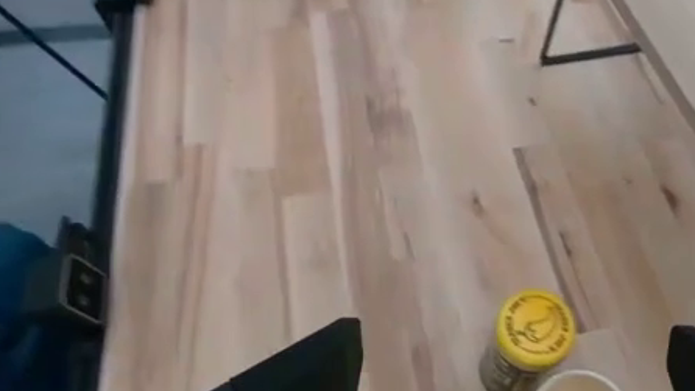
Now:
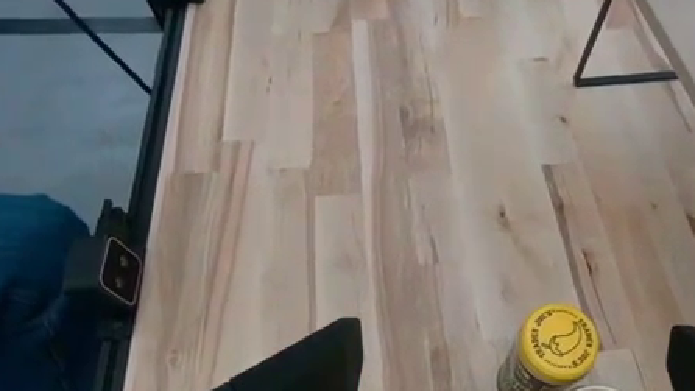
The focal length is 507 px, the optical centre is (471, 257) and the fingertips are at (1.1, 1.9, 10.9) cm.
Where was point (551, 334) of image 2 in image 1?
[525, 322]
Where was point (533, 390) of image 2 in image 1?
[514, 378]
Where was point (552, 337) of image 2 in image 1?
[527, 324]
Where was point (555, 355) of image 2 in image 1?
[531, 342]
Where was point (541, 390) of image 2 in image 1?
[521, 377]
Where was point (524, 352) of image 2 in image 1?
[500, 342]
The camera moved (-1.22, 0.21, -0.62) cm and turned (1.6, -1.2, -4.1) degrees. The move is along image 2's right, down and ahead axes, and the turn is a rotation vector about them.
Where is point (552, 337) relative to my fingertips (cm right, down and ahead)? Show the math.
In image 1: (527, 324)
Lens distortion: small
Without the rotation = (527, 324) rotated by (-1.6, 1.2, 4.1) degrees = (533, 343)
Disparity in x = 533 - 552 = -19 px
Pixels from centre = 533 - 471 = 62 px
Depth = (focal length * move right - pixels from centre * move ahead) / disparity = (507 * (-1.22) - 62 * (-0.62)) / (-19) = (-618.54 - (-38.44)) / (-19) = -580.1 / (-19) = 30.5 cm
Right of the camera = (x - centre x) * depth / focal length = (552 - 471) * 30.5 / 507 = 4.9 cm
Down from the camera = (y - centre y) * depth / focal length = (337 - 257) * 30.5 / 507 = 4.8 cm
Offset = (right, down, depth) - fingertips = (4.9, 4.8, 30.5) - (1.1, 1.9, 10.9) = (3.8, 2.9, 19.6) cm
If I closed now, would that point be between the fingertips? no
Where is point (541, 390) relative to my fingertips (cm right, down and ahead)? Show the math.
In image 1: (521, 377)
Lens distortion: small
Without the rotation = (521, 377) rotated by (-1.6, 1.2, 4.1) degrees = (523, 396)
Disparity in x = 523 - 541 = -18 px
Pixels from centre = 523 - 471 = 52 px
Depth = (focal length * move right - pixels from centre * move ahead) / disparity = (507 * (-1.22) - 52 * (-0.62)) / (-18) = (-618.54 - (-32.24)) / (-18) = -586.3 / (-18) = 32.6 cm
Right of the camera = (x - centre x) * depth / focal length = (541 - 471) * 32.6 / 507 = 4.5 cm
Down from the camera = (y - centre y) * depth / focal length = (390 - 257) * 32.6 / 507 = 8.6 cm
Offset = (right, down, depth) - fingertips = (4.5, 8.6, 32.6) - (1.1, 1.9, 10.9) = (3.4, 6.7, 21.7) cm
If I closed now, would that point be between the fingertips? no
